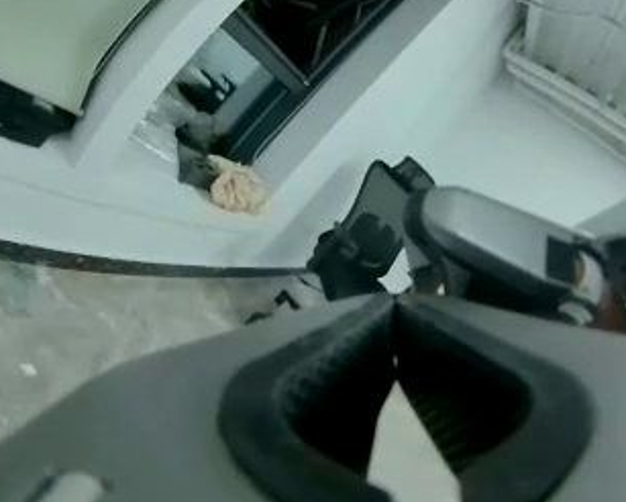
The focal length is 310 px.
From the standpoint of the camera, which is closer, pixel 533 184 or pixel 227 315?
pixel 227 315

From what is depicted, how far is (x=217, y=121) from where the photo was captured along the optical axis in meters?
1.536

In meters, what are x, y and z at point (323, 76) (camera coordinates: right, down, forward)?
(0.023, -0.803, 1.277)

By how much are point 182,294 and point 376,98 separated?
1241 mm

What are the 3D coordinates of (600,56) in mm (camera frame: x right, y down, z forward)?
(2016, -1231, 1247)

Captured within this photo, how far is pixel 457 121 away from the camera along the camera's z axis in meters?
2.203

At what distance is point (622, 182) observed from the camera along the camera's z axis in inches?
63.89

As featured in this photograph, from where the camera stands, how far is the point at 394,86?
1293mm

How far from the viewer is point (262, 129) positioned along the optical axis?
1.416 m

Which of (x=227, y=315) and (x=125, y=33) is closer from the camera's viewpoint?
(x=125, y=33)

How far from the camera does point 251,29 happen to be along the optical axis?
0.931 meters

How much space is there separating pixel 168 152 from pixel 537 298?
122.3 centimetres

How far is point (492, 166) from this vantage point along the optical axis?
2.108m

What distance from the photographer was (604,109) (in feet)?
4.423

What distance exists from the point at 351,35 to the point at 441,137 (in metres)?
1.392

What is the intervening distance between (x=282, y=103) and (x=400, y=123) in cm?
71.5

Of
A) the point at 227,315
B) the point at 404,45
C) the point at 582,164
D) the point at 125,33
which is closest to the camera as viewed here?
the point at 125,33

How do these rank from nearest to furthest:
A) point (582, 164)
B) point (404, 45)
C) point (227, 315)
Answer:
point (404, 45) → point (227, 315) → point (582, 164)

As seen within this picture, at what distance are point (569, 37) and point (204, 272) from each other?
9.277 ft

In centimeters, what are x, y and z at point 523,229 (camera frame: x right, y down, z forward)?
(8.5, -0.4, 11.0)

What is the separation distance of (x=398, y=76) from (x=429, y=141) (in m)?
0.993

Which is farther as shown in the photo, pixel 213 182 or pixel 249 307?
pixel 249 307

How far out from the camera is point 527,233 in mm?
109
